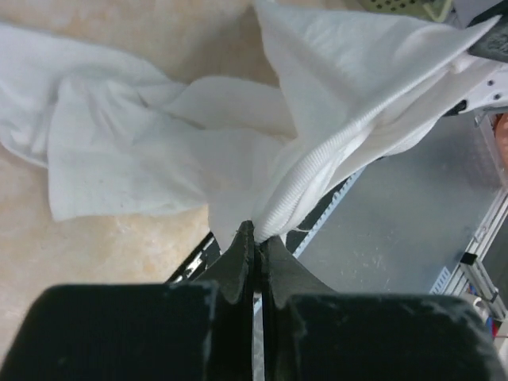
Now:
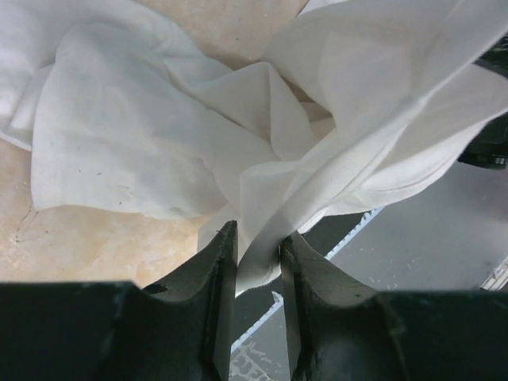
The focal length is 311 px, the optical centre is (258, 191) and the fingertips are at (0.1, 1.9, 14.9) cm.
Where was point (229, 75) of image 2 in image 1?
[187, 89]
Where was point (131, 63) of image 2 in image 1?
[112, 96]
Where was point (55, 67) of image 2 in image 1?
[58, 102]
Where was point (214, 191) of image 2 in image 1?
[197, 186]
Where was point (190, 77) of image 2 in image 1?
[158, 98]
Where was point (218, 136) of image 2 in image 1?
[189, 138]
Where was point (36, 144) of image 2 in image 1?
[51, 162]
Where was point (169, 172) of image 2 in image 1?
[157, 175]
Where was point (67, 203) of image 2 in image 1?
[80, 214]
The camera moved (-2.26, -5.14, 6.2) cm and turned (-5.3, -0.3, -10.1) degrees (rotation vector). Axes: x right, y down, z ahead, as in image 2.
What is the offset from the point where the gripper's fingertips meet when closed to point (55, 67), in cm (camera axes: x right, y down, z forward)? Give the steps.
In image 1: (58, 102)
Lens distortion: small
Without the rotation = (58, 102) rotated by (5.3, 0.3, 10.1) degrees = (75, 35)
Parallax in y = 35 - 67 = -32 px
Pixels from centre = 35 - 191 = -156 px
Depth = (focal length * move down - pixels from centre * move ahead) / parallax = (311 * (-5.14) - (-156) * 6.2) / (-32) = (-1598.54 - (-967.2)) / (-32) = -631.34 / (-32) = 19.7 cm
Right of the camera: about -13.0 cm
Down from the camera: about -8.0 cm
Offset = (right, down, depth) - fingertips = (-13.0, -8.0, 19.7) - (0.1, 1.9, 14.9) = (-13.1, -9.9, 4.8) cm
Between the fingers? no
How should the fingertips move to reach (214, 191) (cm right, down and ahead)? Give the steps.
In image 1: (197, 186)
Lens distortion: small
Without the rotation = (197, 186) rotated by (5.3, 0.3, 10.1) degrees = (203, 147)
Parallax in y = 147 - 191 = -44 px
Pixels from centre = 147 - 191 = -44 px
Depth = (focal length * move down - pixels from centre * move ahead) / parallax = (311 * (-5.14) - (-44) * 6.2) / (-44) = (-1598.54 - (-272.8)) / (-44) = -1325.74 / (-44) = 30.1 cm
Right of the camera = (x - centre x) * depth / focal length = (214 - 258) * 30.1 / 311 = -4.3 cm
Down from the camera = (y - centre y) * depth / focal length = (191 - 191) * 30.1 / 311 = 0.0 cm
Offset = (right, down, depth) - fingertips = (-4.3, 0.0, 30.1) - (0.1, 1.9, 14.9) = (-4.4, -1.9, 15.2) cm
Between the fingers? no
